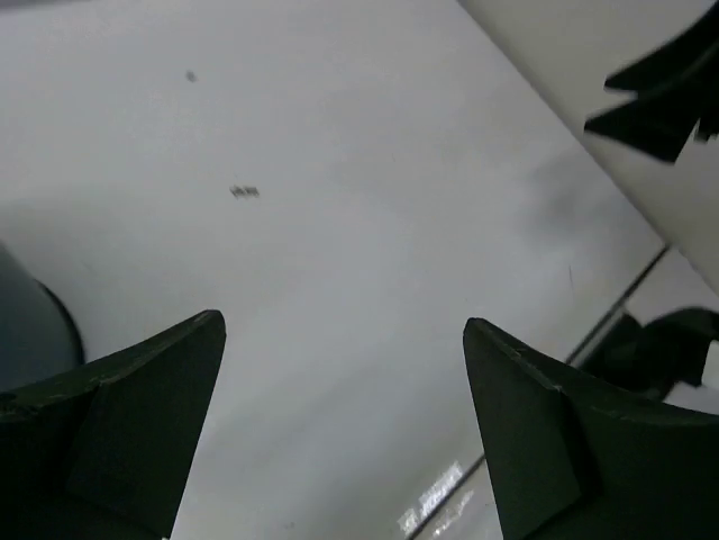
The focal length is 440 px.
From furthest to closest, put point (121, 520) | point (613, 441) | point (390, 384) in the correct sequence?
point (390, 384) > point (121, 520) > point (613, 441)

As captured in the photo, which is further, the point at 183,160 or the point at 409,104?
the point at 409,104

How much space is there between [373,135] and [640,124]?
0.330 meters

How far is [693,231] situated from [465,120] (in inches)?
15.88

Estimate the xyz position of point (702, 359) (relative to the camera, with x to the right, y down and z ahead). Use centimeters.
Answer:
(35.0, 8.7, 44.5)

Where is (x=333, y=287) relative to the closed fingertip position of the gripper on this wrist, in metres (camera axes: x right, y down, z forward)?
(-0.024, -0.002, 0.349)

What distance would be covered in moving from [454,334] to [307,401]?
7.67 inches

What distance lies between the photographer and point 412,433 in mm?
461

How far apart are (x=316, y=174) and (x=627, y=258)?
1.655 ft

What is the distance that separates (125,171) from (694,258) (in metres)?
0.837

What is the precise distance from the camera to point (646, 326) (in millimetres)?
544

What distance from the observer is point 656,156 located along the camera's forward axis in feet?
1.279

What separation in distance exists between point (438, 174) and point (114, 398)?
0.586m

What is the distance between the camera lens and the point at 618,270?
2.197 ft

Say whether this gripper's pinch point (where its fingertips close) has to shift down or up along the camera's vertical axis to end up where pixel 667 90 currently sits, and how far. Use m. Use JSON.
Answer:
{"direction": "up", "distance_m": 0.165}

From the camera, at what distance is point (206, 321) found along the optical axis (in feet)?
0.447

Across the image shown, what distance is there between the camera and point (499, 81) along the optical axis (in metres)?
0.764

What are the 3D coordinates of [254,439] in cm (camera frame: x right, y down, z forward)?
(-9.8, 15.4, 41.0)

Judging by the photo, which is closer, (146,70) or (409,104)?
(146,70)

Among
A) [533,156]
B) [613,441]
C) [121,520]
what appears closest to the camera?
[613,441]

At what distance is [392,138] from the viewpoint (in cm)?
62.3

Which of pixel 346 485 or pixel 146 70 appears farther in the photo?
pixel 146 70

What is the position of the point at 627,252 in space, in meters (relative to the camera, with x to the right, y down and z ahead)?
(0.425, -0.034, 0.694)

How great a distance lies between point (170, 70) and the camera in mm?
544

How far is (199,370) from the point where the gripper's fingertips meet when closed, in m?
0.047

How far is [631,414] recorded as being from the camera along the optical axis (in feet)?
0.213

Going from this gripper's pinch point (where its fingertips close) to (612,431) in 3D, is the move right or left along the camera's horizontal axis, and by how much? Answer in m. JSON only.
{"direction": "right", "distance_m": 0.041}
